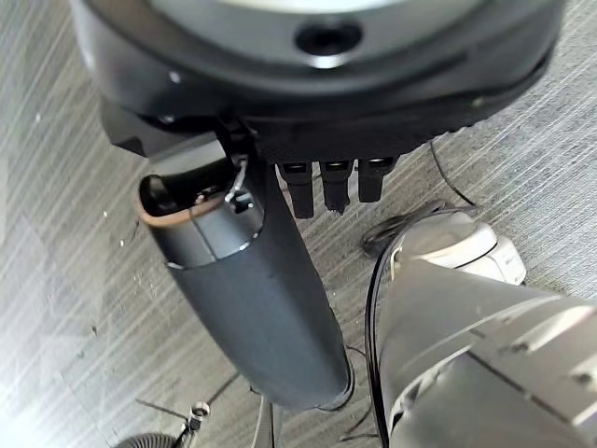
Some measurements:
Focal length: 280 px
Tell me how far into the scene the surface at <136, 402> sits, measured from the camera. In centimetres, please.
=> Close to 89.5 cm.
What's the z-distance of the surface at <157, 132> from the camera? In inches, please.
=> Roughly 2.5 in from the viewpoint.
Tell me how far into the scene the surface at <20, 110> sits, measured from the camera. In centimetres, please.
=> The camera is 84.8 cm from the surface at <20, 110>.
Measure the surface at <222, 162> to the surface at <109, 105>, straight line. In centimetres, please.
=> approx 2.7 cm
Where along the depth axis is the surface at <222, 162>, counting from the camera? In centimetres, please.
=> Depth: 6.6 cm.
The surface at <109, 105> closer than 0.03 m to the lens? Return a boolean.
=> false
